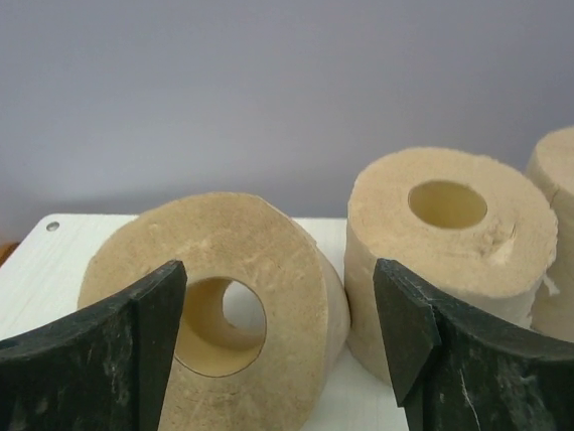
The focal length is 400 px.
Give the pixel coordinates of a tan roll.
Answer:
(227, 237)

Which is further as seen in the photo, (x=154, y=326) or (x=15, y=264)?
(x=15, y=264)

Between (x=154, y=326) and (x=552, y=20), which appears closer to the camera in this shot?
(x=154, y=326)

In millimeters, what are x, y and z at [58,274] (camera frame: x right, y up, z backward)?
(-196, -51, -344)

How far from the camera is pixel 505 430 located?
6.1 cm

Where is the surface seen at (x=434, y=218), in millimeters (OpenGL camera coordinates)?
(90, -2, -239)

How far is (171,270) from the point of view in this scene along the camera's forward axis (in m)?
0.13

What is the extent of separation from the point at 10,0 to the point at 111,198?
184mm

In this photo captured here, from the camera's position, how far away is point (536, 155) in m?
0.24

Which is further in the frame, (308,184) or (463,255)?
(308,184)

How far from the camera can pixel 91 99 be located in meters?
0.34

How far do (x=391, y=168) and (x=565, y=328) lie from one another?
0.502 ft

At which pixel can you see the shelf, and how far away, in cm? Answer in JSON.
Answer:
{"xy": [44, 267], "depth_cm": 35.1}

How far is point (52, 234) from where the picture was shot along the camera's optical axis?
385 millimetres

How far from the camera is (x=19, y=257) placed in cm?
36.4

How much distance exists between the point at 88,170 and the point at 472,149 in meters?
0.37

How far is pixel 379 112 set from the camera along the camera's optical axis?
0.34 metres

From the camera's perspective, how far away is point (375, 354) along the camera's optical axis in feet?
0.78

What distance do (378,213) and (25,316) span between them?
285 millimetres
